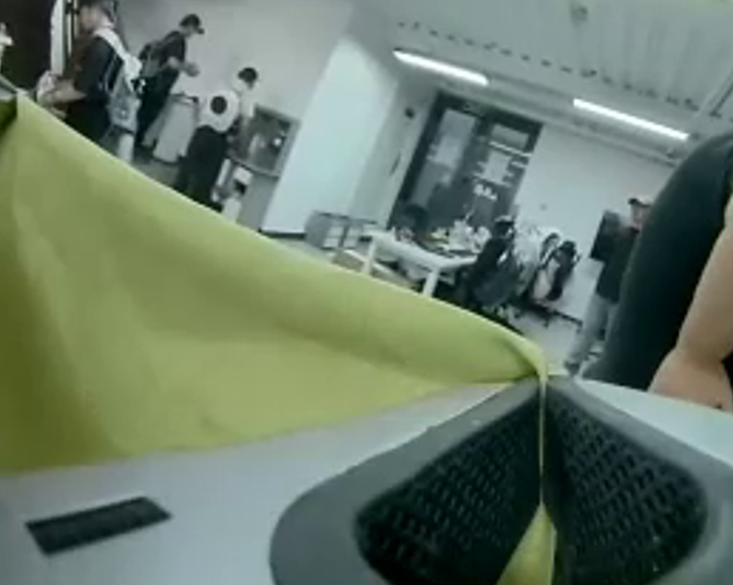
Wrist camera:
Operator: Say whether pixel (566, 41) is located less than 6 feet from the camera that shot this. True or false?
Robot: false
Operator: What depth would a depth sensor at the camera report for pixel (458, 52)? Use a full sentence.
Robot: Pixel (458, 52) lies at roughly 13.8 feet from the camera.
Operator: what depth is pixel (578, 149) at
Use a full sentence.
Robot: Judging by eye, pixel (578, 149) is 13.8 feet from the camera.
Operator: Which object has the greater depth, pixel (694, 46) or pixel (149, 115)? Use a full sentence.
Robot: In terms of distance to the camera, between pixel (694, 46) and pixel (149, 115) the larger belongs to pixel (149, 115).
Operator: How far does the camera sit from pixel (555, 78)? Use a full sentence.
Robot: Pixel (555, 78) sits 12.1 feet from the camera.
